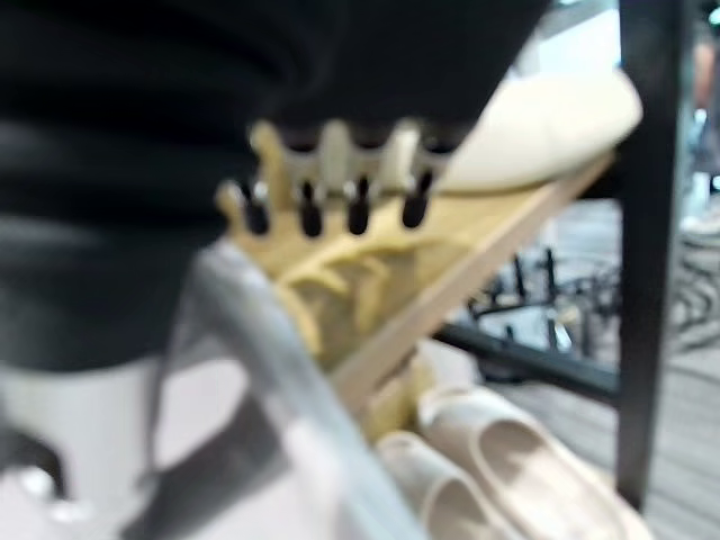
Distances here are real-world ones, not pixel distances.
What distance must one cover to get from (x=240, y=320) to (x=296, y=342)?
0.064 feet

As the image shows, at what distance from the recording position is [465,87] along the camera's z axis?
0.08 meters

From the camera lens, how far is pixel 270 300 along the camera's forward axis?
0.13 metres

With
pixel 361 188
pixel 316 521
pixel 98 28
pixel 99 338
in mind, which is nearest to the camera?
pixel 98 28

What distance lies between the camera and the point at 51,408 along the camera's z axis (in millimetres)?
73

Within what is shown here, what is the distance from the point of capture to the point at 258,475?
0.09 meters

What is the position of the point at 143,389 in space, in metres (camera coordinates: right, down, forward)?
(-0.042, 0.022, 0.076)

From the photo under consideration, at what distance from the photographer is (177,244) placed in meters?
0.06

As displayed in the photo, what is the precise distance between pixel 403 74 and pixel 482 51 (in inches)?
0.64

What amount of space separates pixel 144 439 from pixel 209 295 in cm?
4.9

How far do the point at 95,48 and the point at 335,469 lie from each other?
0.09 metres

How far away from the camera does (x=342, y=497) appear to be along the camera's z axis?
8.4 cm

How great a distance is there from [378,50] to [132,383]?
8.1 centimetres

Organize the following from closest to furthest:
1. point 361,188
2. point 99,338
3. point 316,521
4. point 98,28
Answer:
point 98,28 < point 99,338 < point 316,521 < point 361,188

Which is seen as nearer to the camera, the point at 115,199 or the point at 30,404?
the point at 115,199

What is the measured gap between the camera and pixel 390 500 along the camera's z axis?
0.297ft

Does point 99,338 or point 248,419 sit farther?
point 248,419

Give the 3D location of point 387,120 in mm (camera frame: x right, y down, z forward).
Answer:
(11, -42, 89)

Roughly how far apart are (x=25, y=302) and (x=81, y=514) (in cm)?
6.8

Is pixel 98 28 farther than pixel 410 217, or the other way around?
pixel 410 217

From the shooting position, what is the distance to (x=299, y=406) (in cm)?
9.8

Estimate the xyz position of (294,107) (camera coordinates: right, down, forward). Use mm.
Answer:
(-11, -41, 81)

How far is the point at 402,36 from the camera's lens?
66 mm
